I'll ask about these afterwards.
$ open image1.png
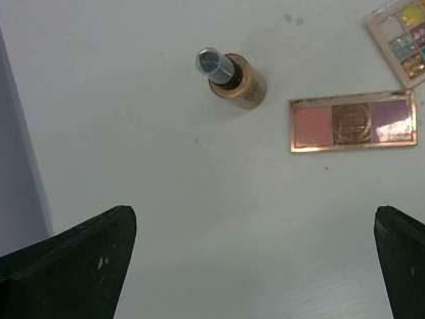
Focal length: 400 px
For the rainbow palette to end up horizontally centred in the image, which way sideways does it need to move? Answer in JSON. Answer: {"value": "left"}
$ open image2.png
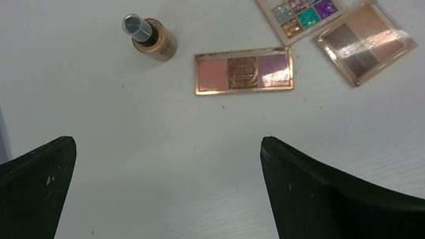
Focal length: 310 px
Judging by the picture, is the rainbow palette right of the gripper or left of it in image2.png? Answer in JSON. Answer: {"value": "right"}
